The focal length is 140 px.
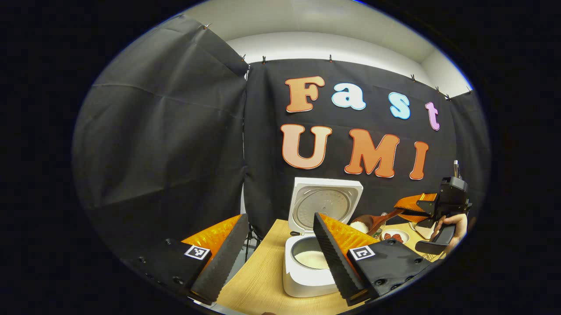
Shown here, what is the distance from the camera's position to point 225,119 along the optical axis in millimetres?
791

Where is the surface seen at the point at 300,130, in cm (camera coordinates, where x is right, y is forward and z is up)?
(13.2, 89.8, 21.4)

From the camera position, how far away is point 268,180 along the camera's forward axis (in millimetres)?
1008

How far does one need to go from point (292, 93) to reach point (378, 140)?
0.696 meters

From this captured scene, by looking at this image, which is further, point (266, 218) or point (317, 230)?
point (266, 218)

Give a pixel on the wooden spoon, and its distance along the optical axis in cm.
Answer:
(377, 222), 22.1 cm

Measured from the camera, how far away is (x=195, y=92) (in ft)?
1.735

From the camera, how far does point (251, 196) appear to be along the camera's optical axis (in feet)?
3.305

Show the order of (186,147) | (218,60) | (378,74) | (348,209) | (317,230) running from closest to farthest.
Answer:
(317,230) → (348,209) → (186,147) → (218,60) → (378,74)

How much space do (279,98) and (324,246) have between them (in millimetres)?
1020

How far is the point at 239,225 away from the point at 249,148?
0.913m

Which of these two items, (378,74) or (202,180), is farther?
(378,74)

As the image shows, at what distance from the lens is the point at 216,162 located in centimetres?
73.5

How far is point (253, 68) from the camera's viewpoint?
38.66 inches

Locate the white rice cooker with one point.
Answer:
(307,280)

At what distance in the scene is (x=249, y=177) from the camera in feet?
3.318

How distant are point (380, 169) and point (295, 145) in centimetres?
60.1

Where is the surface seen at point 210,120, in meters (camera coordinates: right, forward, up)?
(-0.375, 0.667, 0.238)

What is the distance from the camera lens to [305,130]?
2.914ft
